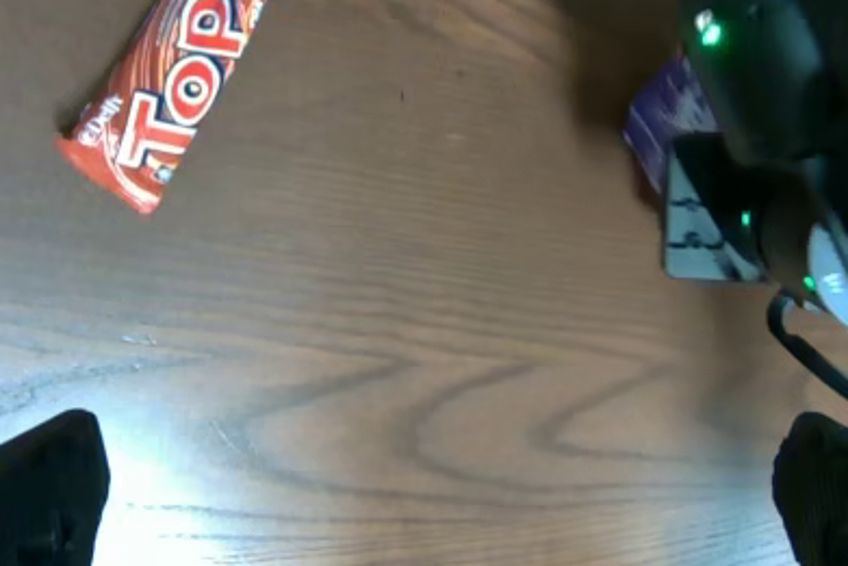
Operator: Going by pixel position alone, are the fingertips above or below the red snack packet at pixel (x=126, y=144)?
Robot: below
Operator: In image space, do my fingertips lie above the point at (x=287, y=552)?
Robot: yes
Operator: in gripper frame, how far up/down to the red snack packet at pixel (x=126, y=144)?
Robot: 38 mm down
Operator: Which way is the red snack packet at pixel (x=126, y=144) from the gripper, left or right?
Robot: left
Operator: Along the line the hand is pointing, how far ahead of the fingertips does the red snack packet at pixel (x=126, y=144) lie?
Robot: 211 mm
